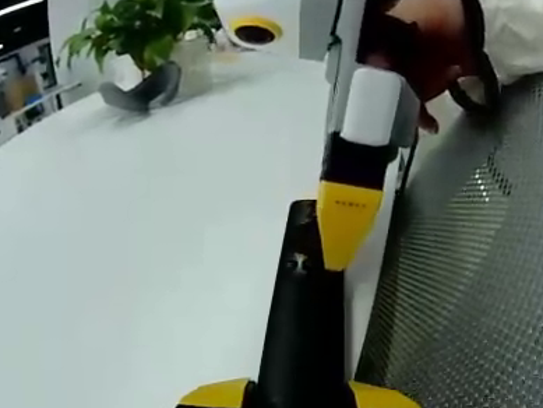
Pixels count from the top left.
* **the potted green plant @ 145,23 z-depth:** 479 mm
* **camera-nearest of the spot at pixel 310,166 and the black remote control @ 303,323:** the black remote control @ 303,323
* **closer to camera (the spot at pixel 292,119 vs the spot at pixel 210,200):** the spot at pixel 210,200
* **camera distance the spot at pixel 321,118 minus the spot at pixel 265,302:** 253 mm
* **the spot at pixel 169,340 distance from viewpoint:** 139 mm
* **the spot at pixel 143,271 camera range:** 182 mm
